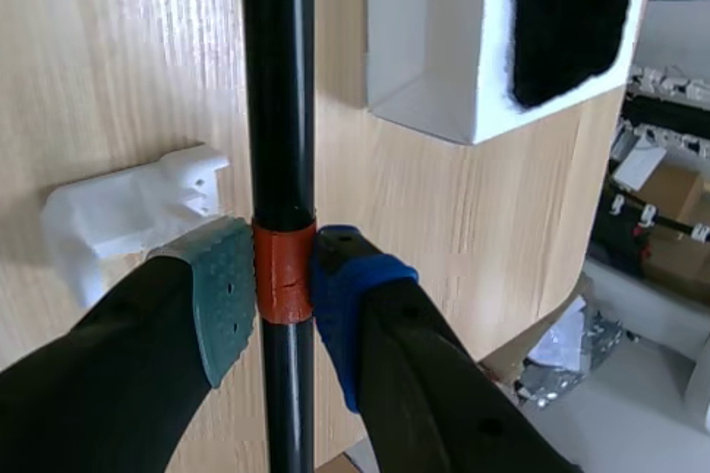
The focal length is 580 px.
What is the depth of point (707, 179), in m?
2.062
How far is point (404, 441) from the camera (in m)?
0.077
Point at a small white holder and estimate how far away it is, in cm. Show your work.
Location: (128, 211)
Opposite edges: (53, 262), (211, 149)
Span in pixels = √((211 − 53)² + (262 − 149)²) = 194 px
Actual span ≈ 8.3 cm
Distance from the camera = focal length × actual span ÷ span in pixels = 580 × 8.3 ÷ 194 = 24.8 cm
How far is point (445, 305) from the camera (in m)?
0.478
